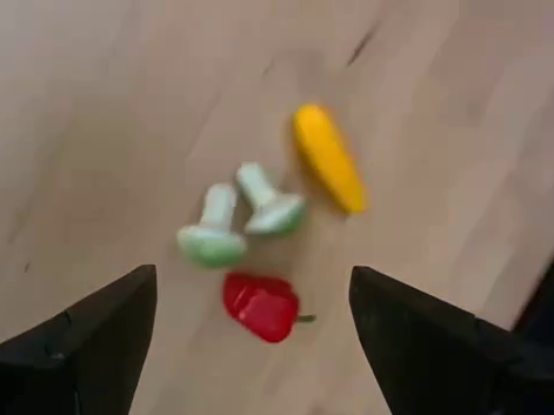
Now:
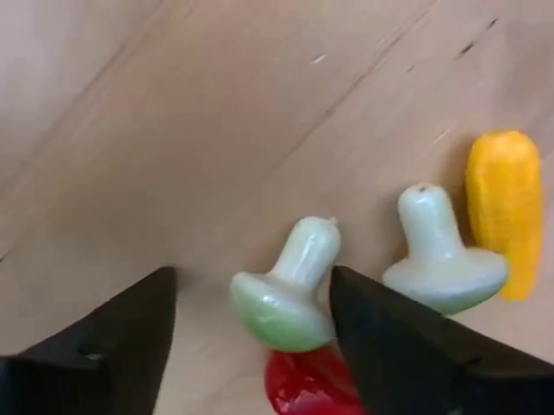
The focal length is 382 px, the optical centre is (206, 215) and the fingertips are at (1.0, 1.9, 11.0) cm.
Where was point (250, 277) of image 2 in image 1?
[187, 225]
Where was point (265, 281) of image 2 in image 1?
[196, 224]
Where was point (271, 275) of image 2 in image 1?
[200, 223]
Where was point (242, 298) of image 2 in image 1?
[186, 241]
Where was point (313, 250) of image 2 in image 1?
[221, 201]
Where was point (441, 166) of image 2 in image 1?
[283, 137]
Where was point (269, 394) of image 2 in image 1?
[229, 311]
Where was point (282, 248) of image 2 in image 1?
[205, 208]
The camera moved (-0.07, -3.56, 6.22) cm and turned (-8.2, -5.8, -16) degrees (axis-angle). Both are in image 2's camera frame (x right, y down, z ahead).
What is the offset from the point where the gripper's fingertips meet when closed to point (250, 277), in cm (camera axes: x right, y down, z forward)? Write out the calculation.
Match in image 1: (187, 225)
Lens distortion: small
With the camera's turn undone = (187, 225) rotated by (8.2, 5.8, 16) degrees = (231, 171)
Parallax in y = 171 - 277 = -106 px
Pixels from centre = 171 - 215 = -44 px
Depth = (focal length * move down - pixels from centre * move ahead) / parallax = (382 * (-3.56) - (-44) * 6.22) / (-106) = (-1359.92 - (-273.68)) / (-106) = -1086.24 / (-106) = 10.2 cm
Right of the camera = (x - centre x) * depth / focal length = (250 - 206) * 10.2 / 382 = 1.2 cm
Down from the camera = (y - centre y) * depth / focal length = (277 - 215) * 10.2 / 382 = 1.7 cm
Offset = (right, down, depth) - fingertips = (1.2, 1.7, 10.2) - (1.0, 1.9, 11.0) = (0.2, -0.2, -0.8) cm
Between the fingers? yes
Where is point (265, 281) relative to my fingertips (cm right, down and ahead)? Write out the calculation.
Match in image 1: (196, 224)
Lens distortion: small
With the camera's turn undone = (196, 224) rotated by (8.2, 5.8, 16) degrees = (240, 172)
Parallax in y = 172 - 281 = -109 px
Pixels from centre = 172 - 215 = -43 px
Depth = (focal length * move down - pixels from centre * move ahead) / parallax = (382 * (-3.56) - (-43) * 6.22) / (-109) = (-1359.92 - (-267.46)) / (-109) = -1092.46 / (-109) = 10.0 cm
Right of the camera = (x - centre x) * depth / focal length = (265 - 206) * 10.0 / 382 = 1.5 cm
Down from the camera = (y - centre y) * depth / focal length = (281 - 215) * 10.0 / 382 = 1.7 cm
Offset = (right, down, depth) - fingertips = (1.5, 1.7, 10.0) - (1.0, 1.9, 11.0) = (0.5, -0.2, -1.0) cm
Between the fingers? yes
